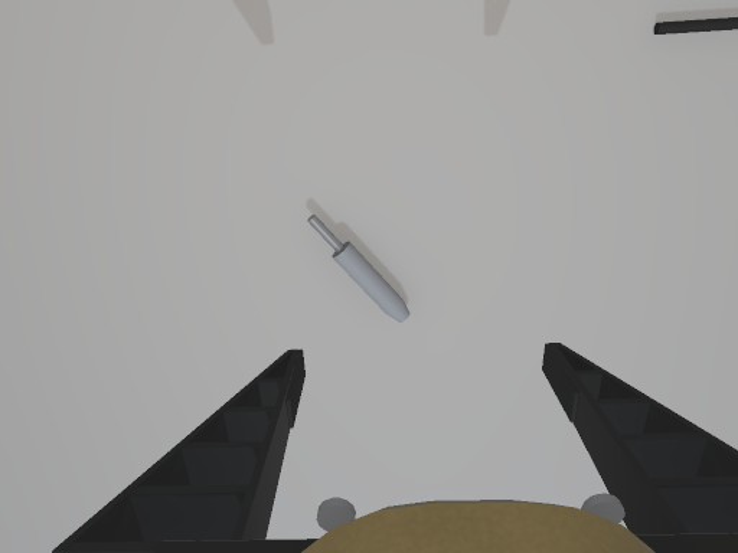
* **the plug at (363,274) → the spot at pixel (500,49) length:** 9.6 cm
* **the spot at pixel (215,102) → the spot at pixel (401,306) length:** 10.7 cm
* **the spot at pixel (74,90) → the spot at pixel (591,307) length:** 22.4 cm
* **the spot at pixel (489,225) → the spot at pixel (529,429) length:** 11.3 cm
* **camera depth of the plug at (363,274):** 19.7 cm
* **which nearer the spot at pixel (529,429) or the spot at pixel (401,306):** the spot at pixel (401,306)
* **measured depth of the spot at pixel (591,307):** 21.2 cm
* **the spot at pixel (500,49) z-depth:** 16.9 cm
